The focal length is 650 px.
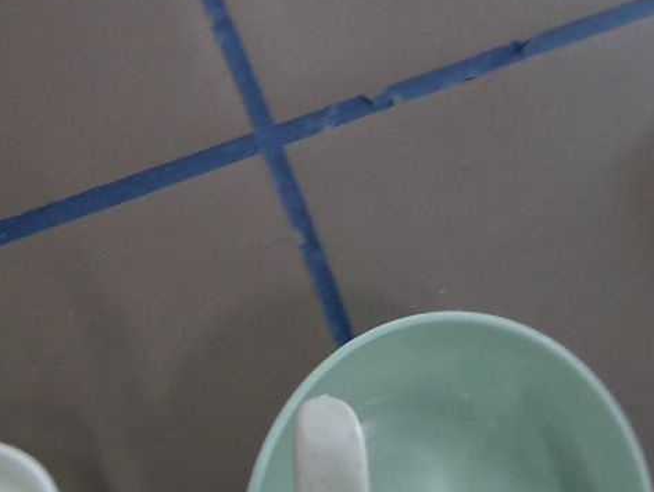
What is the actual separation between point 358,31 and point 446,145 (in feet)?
0.22

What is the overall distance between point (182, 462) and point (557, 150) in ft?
0.70

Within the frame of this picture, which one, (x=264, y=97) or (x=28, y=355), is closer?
(x=28, y=355)

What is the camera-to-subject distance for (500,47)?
1.008ft

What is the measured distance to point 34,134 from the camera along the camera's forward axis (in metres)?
0.26

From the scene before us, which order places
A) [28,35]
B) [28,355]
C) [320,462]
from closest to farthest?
1. [320,462]
2. [28,355]
3. [28,35]

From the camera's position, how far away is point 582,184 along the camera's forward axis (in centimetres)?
30.2

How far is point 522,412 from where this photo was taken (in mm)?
255

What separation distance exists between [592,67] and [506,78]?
0.04 m

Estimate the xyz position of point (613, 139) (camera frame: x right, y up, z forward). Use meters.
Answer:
(0.133, 0.050, 0.309)

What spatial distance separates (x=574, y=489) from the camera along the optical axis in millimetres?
254

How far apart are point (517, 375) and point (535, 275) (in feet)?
0.19

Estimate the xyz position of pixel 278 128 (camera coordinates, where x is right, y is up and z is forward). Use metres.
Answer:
(-0.021, 0.051, 0.280)

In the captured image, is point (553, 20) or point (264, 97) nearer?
point (264, 97)

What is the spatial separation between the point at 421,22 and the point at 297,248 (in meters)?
0.12

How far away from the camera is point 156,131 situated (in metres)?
0.27

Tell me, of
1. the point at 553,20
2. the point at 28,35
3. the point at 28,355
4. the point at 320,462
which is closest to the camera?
the point at 320,462

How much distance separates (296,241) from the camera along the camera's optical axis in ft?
0.89

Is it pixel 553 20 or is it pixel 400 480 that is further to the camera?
pixel 553 20

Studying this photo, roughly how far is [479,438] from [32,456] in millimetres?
173

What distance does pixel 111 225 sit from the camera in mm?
260

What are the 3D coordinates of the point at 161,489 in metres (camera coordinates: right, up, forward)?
(-0.063, -0.093, 0.245)

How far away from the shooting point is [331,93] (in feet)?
0.94
